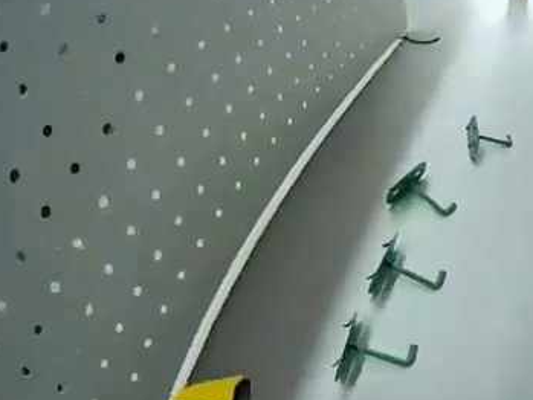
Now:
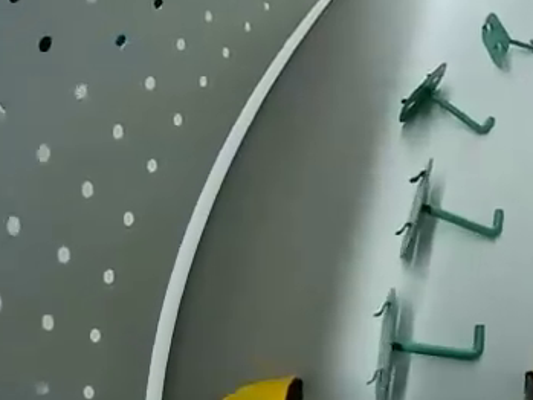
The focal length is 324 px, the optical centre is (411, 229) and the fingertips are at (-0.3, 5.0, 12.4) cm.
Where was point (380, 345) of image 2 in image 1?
[345, 345]
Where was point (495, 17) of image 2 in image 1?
[475, 119]
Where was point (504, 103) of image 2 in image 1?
[470, 192]
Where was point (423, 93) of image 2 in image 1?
[406, 184]
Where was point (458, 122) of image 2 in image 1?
[429, 207]
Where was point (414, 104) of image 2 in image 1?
[399, 192]
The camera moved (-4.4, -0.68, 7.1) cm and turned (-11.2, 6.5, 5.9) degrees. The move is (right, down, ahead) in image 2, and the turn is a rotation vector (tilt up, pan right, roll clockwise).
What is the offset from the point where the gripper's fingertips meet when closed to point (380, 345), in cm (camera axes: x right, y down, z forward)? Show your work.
Same point in image 1: (345, 345)
Lens distortion: small
Without the rotation = (345, 345) rotated by (11.2, -6.5, -5.9) degrees = (319, 287)
Shift in x = 319 - 380 = -61 px
Pixels from centre = 319 - 411 = -92 px
Depth = (focal length · move right - pixels from centre · move ahead) / shift = (324 · (-4.4) - (-92) · 7.1) / (-61) = (-1425.6 - (-653.2)) / (-61) = -772.4 / (-61) = 12.7 cm
Right of the camera ≈ -1.3 cm
Down from the camera ≈ 4.8 cm
From the fingertips = (right, down, depth) - fingertips = (-1.3, 4.8, 12.7) - (-0.3, 5.0, 12.4) = (-1.0, -0.2, 0.3) cm
Between the fingers? yes
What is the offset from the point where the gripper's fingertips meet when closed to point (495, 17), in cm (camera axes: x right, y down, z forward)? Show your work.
Same point in image 1: (475, 119)
Lens distortion: too large to triangulate
Depth by eye ≈ 18.6 cm
Right of the camera ≈ 5.9 cm
Down from the camera ≈ -14.9 cm
From the fingertips = (right, down, depth) - fingertips = (5.9, -14.9, 18.6) - (-0.3, 5.0, 12.4) = (6.2, -19.9, 6.2) cm
Between the fingers? no
